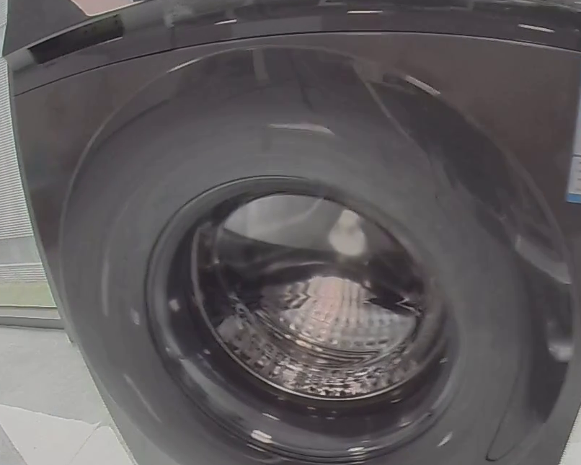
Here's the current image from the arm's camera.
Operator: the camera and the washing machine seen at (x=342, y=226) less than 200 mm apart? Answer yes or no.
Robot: no
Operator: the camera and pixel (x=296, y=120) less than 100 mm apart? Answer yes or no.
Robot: no
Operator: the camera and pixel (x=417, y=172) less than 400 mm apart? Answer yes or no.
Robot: yes
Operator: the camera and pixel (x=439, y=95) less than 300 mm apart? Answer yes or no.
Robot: yes
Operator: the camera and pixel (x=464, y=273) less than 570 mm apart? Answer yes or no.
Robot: yes
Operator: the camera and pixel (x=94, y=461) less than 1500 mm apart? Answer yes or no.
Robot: yes
